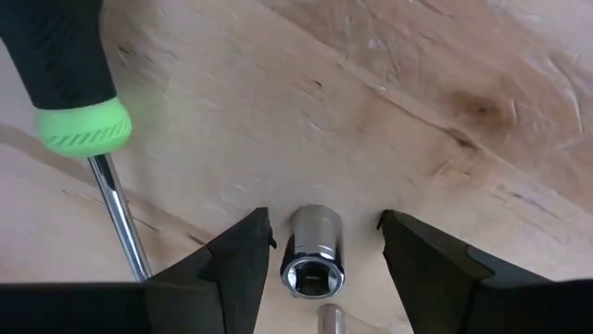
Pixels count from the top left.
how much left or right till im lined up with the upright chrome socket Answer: 0.007 m to the left
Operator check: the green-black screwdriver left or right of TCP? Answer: left
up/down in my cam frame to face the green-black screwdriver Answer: up
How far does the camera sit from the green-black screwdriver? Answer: ~0.074 m
